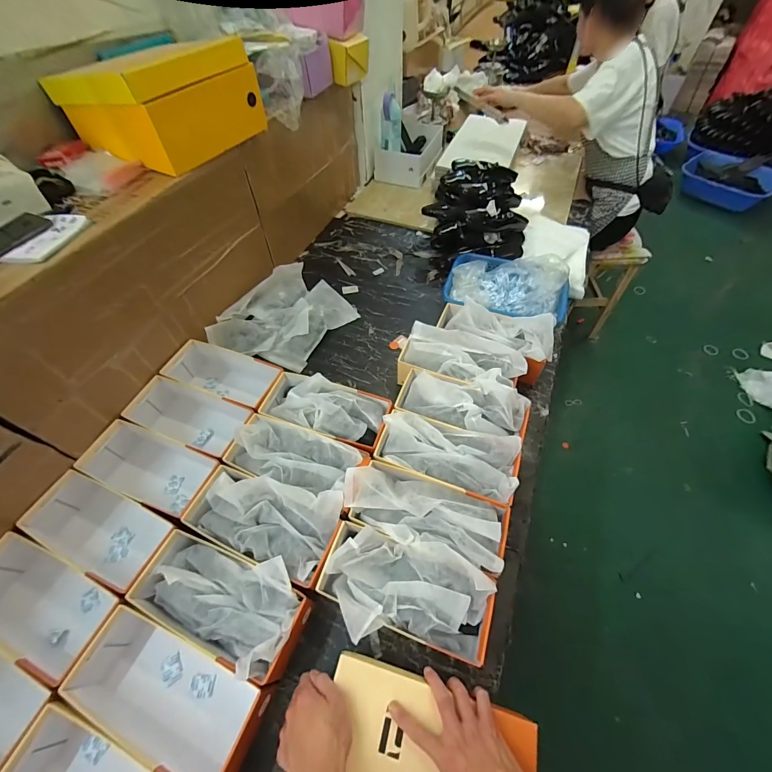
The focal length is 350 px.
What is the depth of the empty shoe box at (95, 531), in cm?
70.1
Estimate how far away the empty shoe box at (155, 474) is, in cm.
75.8
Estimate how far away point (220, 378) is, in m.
0.836
